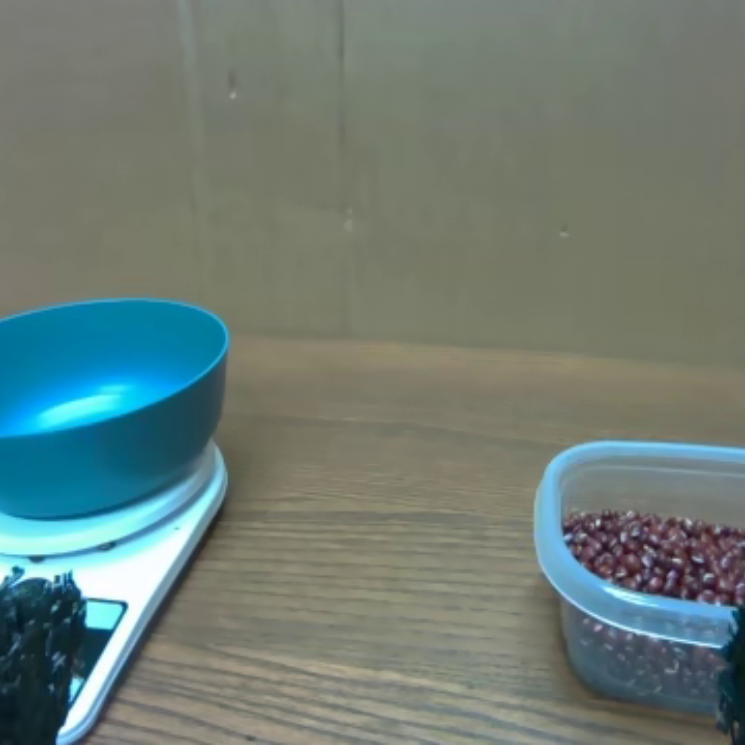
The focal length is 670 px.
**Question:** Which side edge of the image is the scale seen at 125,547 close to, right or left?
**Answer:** left

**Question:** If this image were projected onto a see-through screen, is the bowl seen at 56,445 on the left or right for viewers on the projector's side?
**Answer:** left

